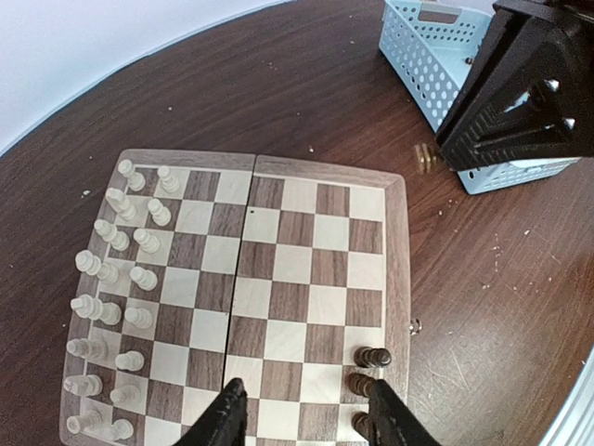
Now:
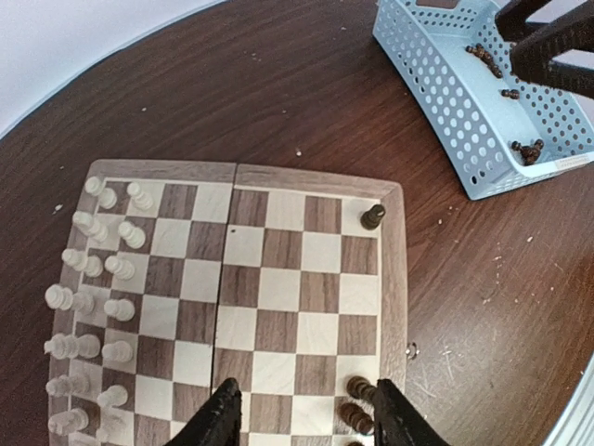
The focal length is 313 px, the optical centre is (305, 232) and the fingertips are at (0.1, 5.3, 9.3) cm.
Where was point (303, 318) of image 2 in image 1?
[314, 290]
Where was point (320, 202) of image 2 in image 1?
[330, 189]
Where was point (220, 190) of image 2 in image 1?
[241, 176]
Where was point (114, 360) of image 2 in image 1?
[135, 324]
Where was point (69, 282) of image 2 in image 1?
[95, 255]
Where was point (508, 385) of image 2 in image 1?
[509, 368]
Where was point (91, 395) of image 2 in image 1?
[107, 361]
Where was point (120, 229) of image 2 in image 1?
[149, 205]
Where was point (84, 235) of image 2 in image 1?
[114, 211]
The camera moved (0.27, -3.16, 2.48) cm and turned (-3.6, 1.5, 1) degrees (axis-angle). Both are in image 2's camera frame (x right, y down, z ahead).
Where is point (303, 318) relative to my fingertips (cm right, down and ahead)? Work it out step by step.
In image 1: (314, 290)
Lens distortion: small
With the camera's turn undone = (314, 290) rotated by (3.6, -1.5, -1) degrees = (307, 270)
Shift in y = 270 - 318 = -48 px
Pixels from centre = 270 - 232 = 38 px
Depth = (focal length * move down - pixels from centre * move ahead) / shift = (313 * (-3.16) - 38 * 2.48) / (-48) = (-989.08 - 94.24) / (-48) = -1083.32 / (-48) = 22.6 cm
Right of the camera = (x - centre x) * depth / focal length = (303 - 305) * 22.6 / 313 = -0.1 cm
Down from the camera = (y - centre y) * depth / focal length = (318 - 232) * 22.6 / 313 = 6.2 cm
From the fingertips = (right, down, depth) - fingertips = (-0.1, 6.2, 22.6) - (0.1, 5.3, 9.3) = (-0.2, 0.9, 13.3) cm
Would closing now pinch that exact spot? no
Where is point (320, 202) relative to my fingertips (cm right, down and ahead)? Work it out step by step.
In image 1: (330, 189)
Lens distortion: small
With the camera's turn undone = (330, 189) rotated by (3.6, -1.5, -1) degrees = (321, 168)
Shift in y = 168 - 202 = -34 px
Pixels from centre = 168 - 232 = -64 px
Depth = (focal length * move down - pixels from centre * move ahead) / shift = (313 * (-3.16) - (-64) * 2.48) / (-34) = (-989.08 - (-158.72)) / (-34) = -830.36 / (-34) = 24.4 cm
Right of the camera = (x - centre x) * depth / focal length = (320 - 305) * 24.4 / 313 = 1.2 cm
Down from the camera = (y - centre y) * depth / focal length = (202 - 232) * 24.4 / 313 = -2.3 cm
From the fingertips = (right, down, depth) - fingertips = (1.2, -2.3, 24.4) - (0.1, 5.3, 9.3) = (1.1, -7.6, 15.1) cm
Would closing now pinch that exact spot? no
